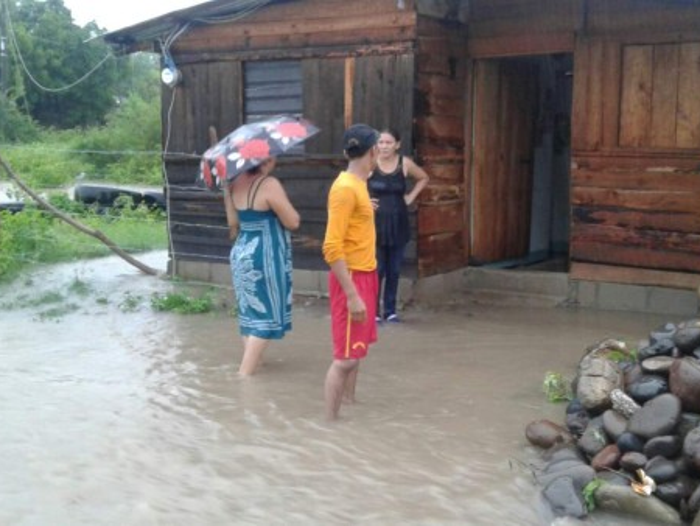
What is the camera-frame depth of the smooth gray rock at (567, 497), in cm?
438.3
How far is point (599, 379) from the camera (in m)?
5.418
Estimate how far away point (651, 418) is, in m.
4.758
